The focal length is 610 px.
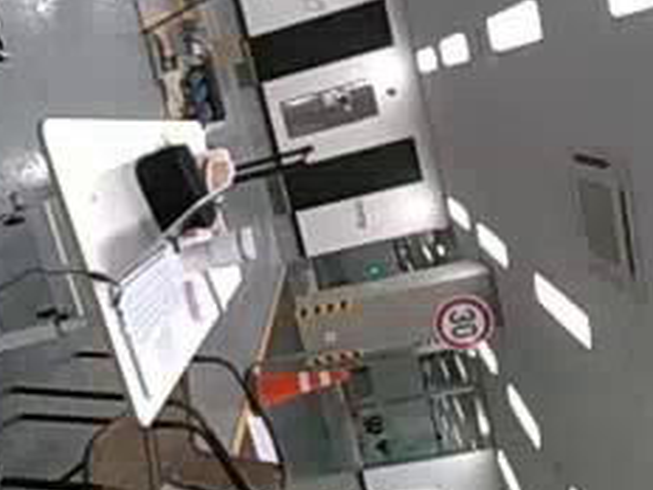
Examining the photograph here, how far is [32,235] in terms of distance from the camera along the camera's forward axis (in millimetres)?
2130

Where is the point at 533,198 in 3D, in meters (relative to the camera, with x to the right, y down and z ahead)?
(1.813, -0.412, 5.758)

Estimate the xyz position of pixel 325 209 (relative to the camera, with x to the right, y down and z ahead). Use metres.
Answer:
(-0.062, -0.574, 10.125)

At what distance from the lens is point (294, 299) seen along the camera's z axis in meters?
8.743

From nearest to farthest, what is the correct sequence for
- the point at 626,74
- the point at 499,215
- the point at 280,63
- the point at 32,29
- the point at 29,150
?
the point at 29,150 < the point at 32,29 < the point at 626,74 < the point at 499,215 < the point at 280,63

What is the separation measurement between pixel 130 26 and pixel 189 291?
3186 mm

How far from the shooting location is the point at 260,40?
29.054ft

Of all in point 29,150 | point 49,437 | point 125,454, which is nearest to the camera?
point 125,454

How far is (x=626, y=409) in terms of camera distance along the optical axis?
4.795m

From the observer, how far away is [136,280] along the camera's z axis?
1200 mm

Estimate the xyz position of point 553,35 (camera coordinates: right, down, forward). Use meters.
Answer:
(1.548, -1.459, 4.510)

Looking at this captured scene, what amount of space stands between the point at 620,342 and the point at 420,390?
698.7 centimetres

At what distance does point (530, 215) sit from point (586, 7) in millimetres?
2411

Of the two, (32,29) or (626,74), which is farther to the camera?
(626,74)

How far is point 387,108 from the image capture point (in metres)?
9.490

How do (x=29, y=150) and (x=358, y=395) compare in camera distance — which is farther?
(x=358, y=395)

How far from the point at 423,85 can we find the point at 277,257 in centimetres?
339.5

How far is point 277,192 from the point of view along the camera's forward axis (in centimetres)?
978.0

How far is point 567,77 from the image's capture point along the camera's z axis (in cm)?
442.1

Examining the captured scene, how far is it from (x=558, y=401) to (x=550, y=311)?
1207mm

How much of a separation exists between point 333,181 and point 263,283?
10.512ft

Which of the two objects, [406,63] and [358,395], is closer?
[406,63]

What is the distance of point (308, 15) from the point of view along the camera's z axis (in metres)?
8.602
